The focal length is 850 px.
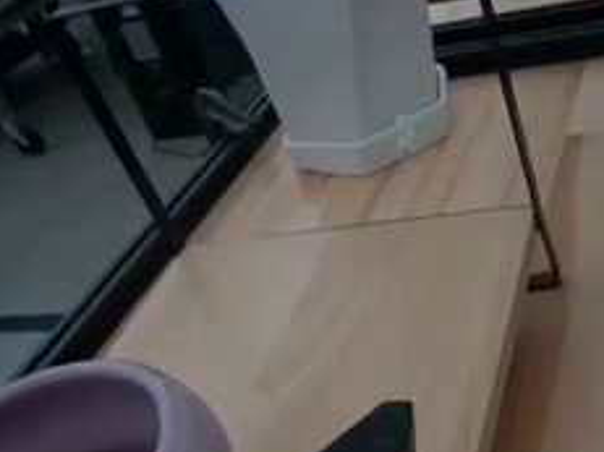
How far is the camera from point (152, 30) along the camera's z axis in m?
3.18

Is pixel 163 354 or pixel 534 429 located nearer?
pixel 534 429

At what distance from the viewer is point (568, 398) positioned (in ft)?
1.11

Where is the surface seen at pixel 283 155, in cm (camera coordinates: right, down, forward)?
(-1.1, -5.1, 64.1)

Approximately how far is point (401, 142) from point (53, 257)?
7.166 feet

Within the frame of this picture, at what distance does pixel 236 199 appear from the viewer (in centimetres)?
60.6

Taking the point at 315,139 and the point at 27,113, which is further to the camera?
the point at 27,113

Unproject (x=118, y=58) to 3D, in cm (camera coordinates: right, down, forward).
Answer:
(-64.0, -59.8, 331.0)

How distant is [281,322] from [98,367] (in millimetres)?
188

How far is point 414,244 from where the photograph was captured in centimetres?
39.5

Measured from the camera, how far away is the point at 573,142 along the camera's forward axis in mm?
516

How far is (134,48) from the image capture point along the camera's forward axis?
11.146 feet

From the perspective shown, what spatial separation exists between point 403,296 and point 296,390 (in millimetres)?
64

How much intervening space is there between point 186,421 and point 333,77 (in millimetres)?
393

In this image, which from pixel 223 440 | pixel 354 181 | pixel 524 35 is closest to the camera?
pixel 223 440

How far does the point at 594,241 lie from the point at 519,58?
0.828 ft

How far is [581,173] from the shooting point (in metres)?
0.48

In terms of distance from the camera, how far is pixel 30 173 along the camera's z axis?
331.7cm

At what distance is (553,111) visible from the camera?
1.836ft

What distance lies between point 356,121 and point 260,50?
7.4 cm

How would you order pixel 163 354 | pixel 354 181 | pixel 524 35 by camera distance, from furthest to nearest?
pixel 524 35 > pixel 354 181 > pixel 163 354

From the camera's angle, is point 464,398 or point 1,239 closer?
point 464,398

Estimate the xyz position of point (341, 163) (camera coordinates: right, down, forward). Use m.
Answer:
(0.028, -0.041, 0.573)
